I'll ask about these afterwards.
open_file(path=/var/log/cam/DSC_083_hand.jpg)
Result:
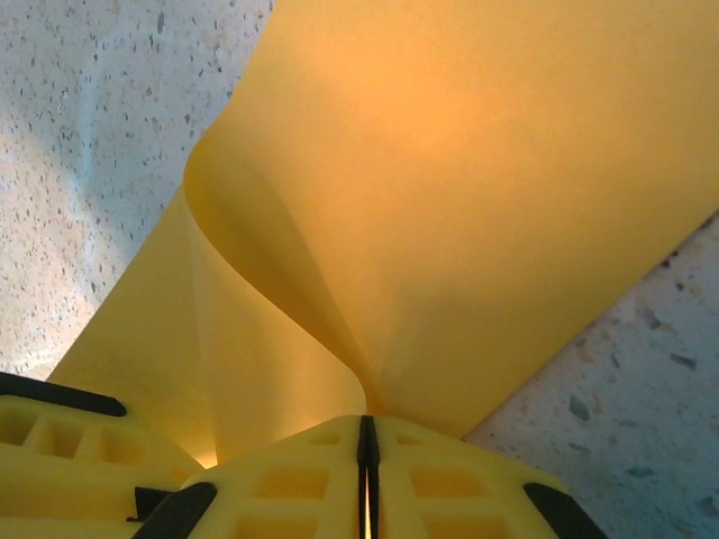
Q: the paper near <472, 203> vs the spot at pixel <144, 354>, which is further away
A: spot at pixel <144, 354>
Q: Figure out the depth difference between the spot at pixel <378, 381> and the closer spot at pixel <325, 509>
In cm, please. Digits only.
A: 4.1
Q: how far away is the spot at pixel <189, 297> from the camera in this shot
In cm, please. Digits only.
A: 13.2
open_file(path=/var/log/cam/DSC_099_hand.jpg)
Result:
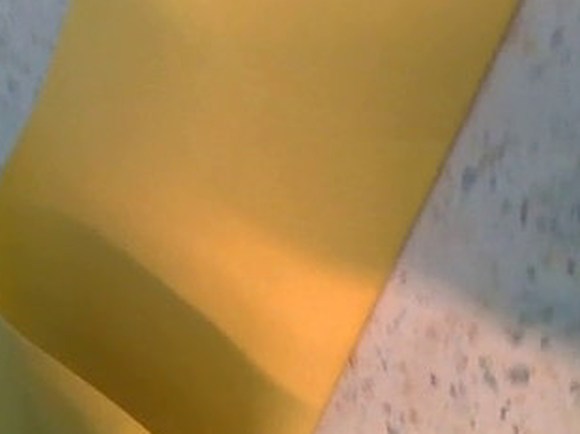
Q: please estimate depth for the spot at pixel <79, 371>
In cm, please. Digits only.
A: 17.0
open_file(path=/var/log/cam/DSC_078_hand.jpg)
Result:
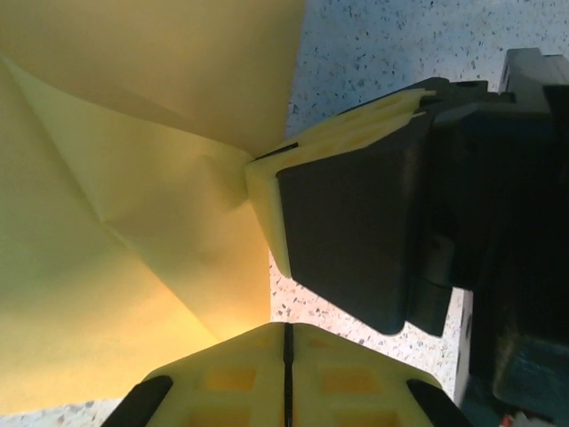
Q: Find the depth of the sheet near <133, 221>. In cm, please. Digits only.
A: 11.3
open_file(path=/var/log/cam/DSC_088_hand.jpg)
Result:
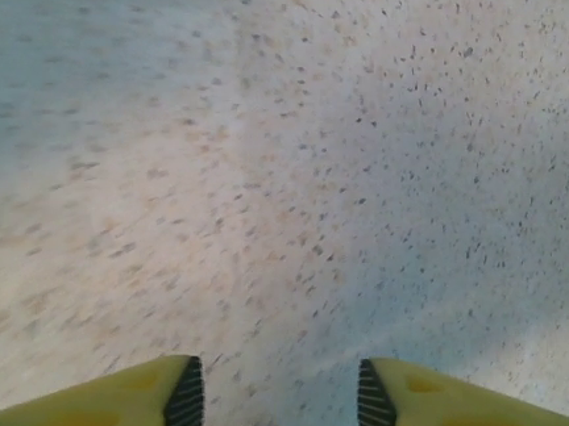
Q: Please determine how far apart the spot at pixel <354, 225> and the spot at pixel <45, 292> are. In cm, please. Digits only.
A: 11.6
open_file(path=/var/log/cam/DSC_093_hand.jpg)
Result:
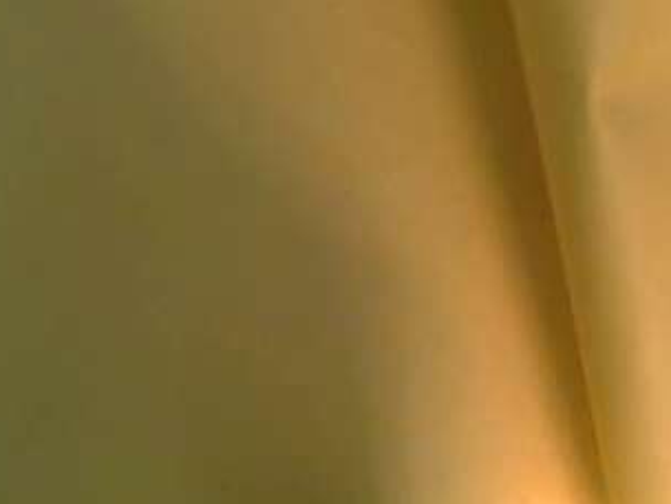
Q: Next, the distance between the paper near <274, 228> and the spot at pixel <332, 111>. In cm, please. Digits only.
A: 1.1
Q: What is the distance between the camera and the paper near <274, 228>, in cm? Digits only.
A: 7.8
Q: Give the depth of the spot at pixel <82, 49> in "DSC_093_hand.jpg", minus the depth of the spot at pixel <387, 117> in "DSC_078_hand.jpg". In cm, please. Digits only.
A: -2.6
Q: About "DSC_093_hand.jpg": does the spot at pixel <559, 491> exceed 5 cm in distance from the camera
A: Yes.
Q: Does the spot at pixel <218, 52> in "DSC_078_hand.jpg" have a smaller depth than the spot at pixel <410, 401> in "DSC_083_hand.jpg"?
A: No.
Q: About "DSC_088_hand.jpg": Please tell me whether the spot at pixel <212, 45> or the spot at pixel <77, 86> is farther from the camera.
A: spot at pixel <212, 45>
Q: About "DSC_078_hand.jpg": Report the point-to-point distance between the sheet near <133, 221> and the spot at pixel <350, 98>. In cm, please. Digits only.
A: 10.1
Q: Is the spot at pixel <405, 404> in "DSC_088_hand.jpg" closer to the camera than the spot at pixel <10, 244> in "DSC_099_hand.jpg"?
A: Yes.
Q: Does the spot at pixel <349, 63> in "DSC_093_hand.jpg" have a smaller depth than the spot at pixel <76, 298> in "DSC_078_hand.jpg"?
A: Yes.
